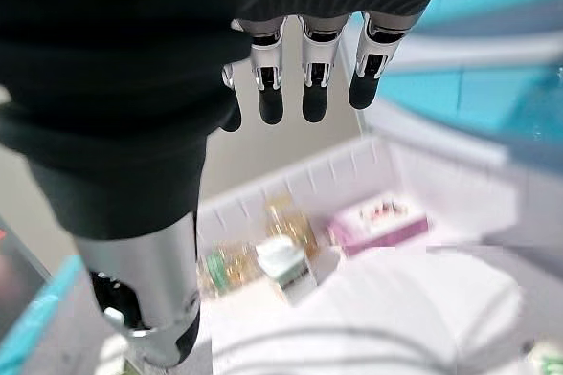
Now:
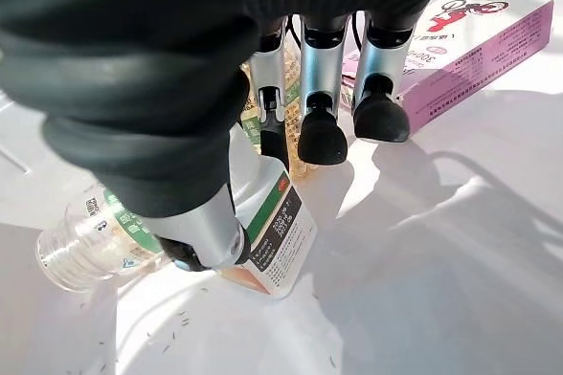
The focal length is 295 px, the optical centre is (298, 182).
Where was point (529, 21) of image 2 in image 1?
[413, 225]
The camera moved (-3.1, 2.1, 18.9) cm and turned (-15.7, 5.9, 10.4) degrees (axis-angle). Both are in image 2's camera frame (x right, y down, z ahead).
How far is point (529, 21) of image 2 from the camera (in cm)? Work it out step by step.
Match in image 1: (413, 225)
Lens distortion: small
Without the rotation = (413, 225) rotated by (15.7, -5.9, -10.4) degrees = (378, 126)
Shift in x = 378 - 529 = -151 px
Pixels from centre = 378 - 298 = 80 px
Depth = (focal length × move right - pixels from centre × move ahead) / shift = (295 × (-3.1) - 80 × 18.9) / (-151) = (-914.5 - 1512) / (-151) = -2426.5 / (-151) = 16.1 cm
